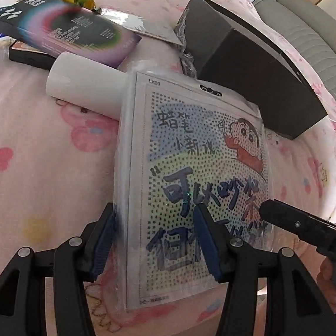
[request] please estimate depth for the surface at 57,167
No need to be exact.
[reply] 11 cm
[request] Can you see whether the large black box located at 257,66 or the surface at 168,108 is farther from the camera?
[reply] The large black box located at 257,66
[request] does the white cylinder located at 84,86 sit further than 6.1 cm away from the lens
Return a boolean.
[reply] True
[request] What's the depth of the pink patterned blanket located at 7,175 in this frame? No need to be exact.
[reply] 8 cm
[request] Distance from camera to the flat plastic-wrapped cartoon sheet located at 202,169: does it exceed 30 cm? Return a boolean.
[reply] False
